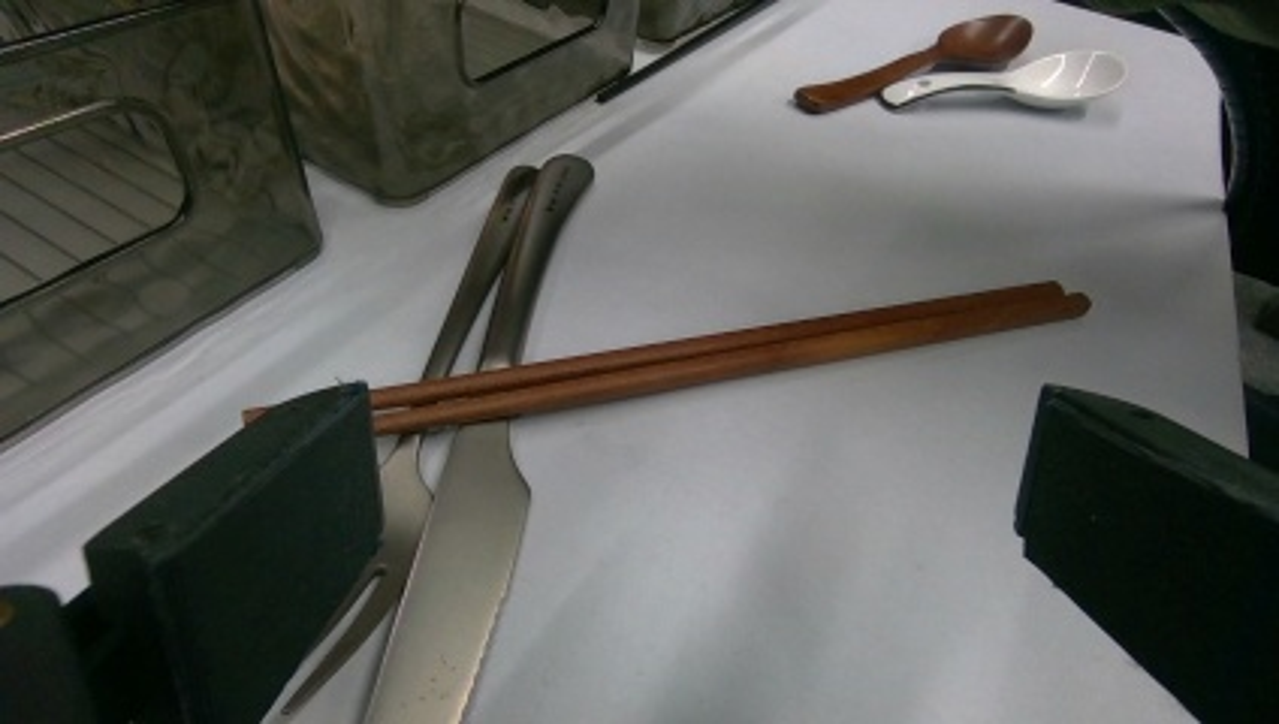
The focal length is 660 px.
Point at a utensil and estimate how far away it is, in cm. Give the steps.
Position in the image: (1069, 79)
Endpoints: (909, 79), (1123, 79)
Apparent span = 1123 - 909 = 214 px
Physical span ≈ 11.1 cm
Depth = focal length × physical span / apparent span = 660 × 11.1 / 214 = 34.2 cm
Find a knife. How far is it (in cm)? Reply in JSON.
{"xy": [460, 580], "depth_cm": 13.8}
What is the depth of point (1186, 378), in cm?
21.2
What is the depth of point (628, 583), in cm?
14.4
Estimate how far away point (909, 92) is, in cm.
31.7
